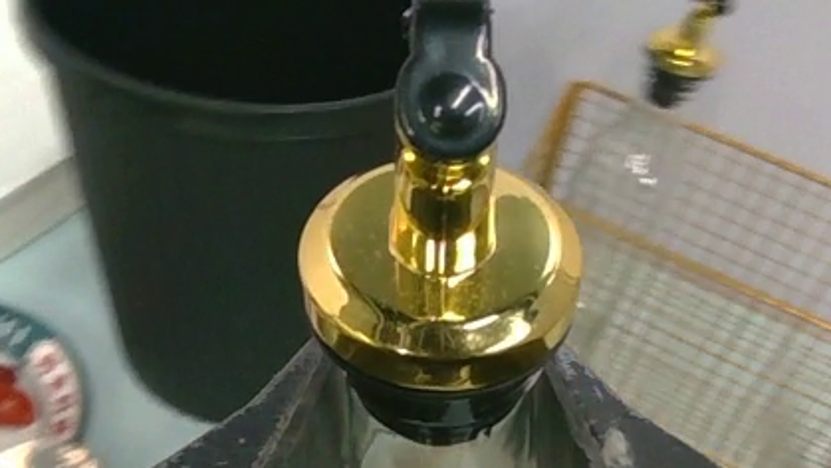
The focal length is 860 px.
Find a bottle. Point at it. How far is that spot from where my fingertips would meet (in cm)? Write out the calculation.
Where the fingertips would meet: at (440, 351), depth ≈ 14.9 cm
Bottle: at (625, 179), depth ≈ 45.3 cm
Forward = object depth − fingertip depth = 45.3 − 14.9 = 30.4 cm
Right of the fingertips ≈ 9.7 cm
Down from the fingertips ≈ -5.6 cm
Distance = √(forward² + right² + down²) = √(30.4² + 9.7² + (-5.6)²) = 32.4 cm
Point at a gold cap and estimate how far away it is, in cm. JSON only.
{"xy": [439, 258], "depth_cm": 10.1}
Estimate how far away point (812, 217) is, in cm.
66.9
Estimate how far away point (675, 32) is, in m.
0.41
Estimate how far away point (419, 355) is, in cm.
10.2
